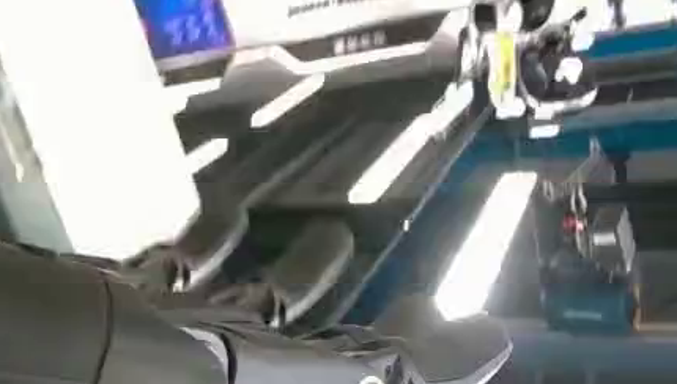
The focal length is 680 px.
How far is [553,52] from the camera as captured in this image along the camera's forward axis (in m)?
2.04

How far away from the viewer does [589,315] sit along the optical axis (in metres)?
2.29

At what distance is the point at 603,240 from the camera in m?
2.17

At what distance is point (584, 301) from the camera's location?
7.468 feet
